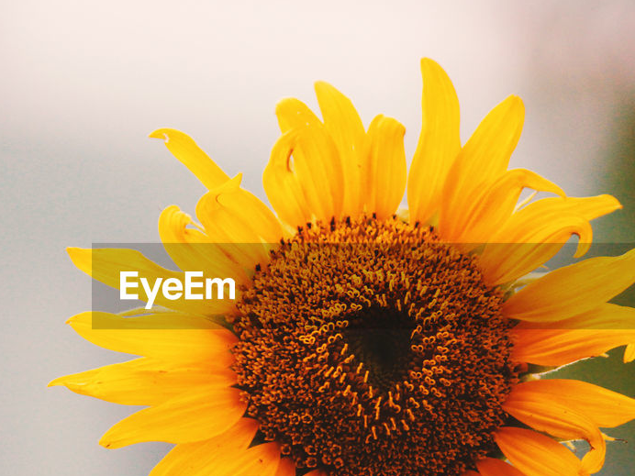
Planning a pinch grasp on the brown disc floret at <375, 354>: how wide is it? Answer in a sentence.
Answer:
A gripper closing on the brown disc floret at <375, 354> needs an opening of about 7.3 centimeters.
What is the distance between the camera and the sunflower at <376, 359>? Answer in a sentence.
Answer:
The distance between the lens and the sunflower at <376, 359> is 21.0 centimeters.
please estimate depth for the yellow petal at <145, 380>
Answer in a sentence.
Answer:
Measured from the camera, the yellow petal at <145, 380> is 20.9 centimeters away.
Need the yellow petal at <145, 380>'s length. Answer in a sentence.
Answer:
Judging from the image, the yellow petal at <145, 380> is about 4.5 centimeters long.
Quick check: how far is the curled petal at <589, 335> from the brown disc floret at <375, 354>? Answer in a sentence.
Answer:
Measured point to point, the curled petal at <589, 335> and the brown disc floret at <375, 354> are 5.3 centimeters apart.
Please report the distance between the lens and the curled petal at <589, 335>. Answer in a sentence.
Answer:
Relative to the camera, the curled petal at <589, 335> sits at a depth of 21.1 centimeters.
